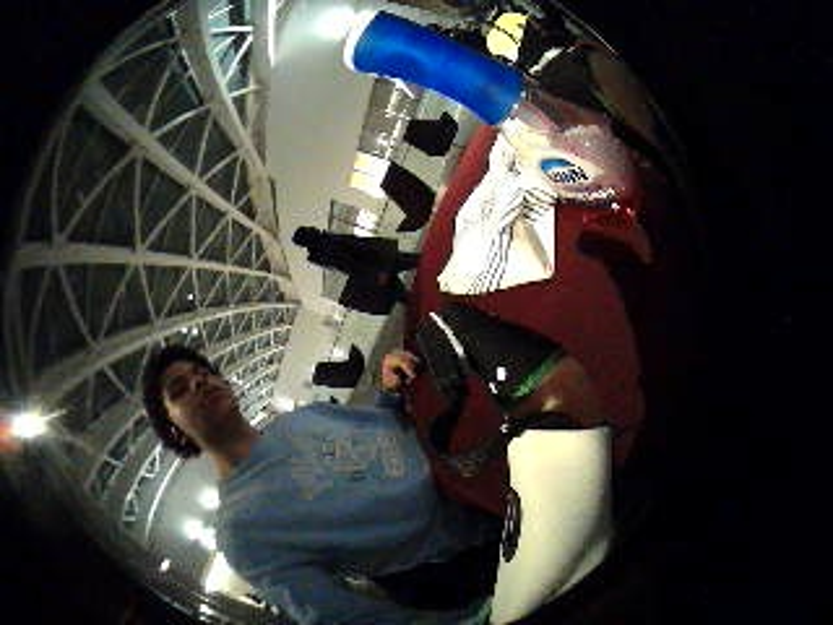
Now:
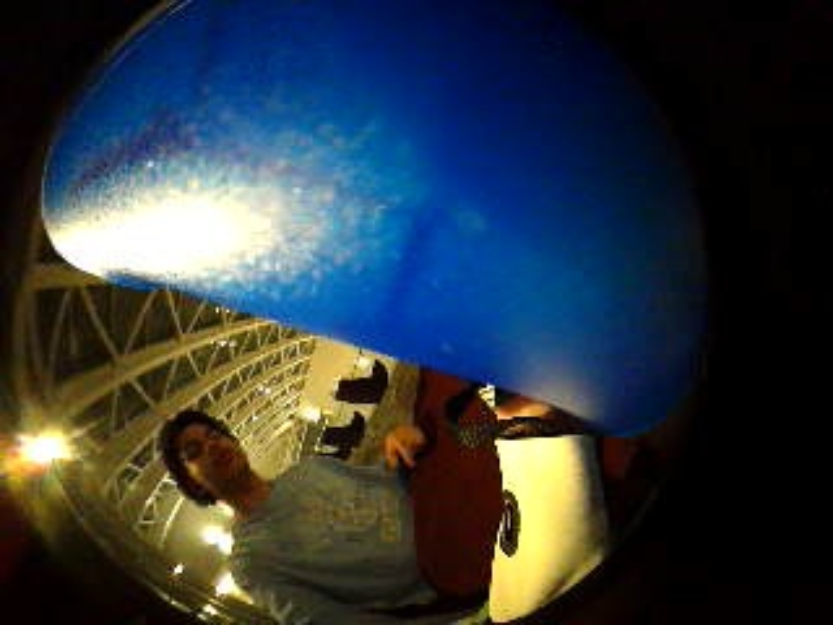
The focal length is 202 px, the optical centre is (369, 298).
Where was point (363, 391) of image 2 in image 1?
[339, 377]
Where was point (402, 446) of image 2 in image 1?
[401, 362]
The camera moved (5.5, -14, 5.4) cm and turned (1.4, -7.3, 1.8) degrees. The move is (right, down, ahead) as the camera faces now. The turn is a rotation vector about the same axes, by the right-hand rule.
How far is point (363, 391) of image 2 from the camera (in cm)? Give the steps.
Same point in image 1: (339, 377)
Lens distortion: small
With the camera's turn undone = (339, 377) rotated by (-1.4, 7.3, -1.8) degrees = (367, 382)
Parallax in y = 382 - 391 = -9 px, too small to triangulate
Estimated depth ≈ 319.7 cm
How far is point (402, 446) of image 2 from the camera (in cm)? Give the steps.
Same point in image 1: (401, 362)
Lens distortion: too large to triangulate
Estimated depth ≈ 33.6 cm
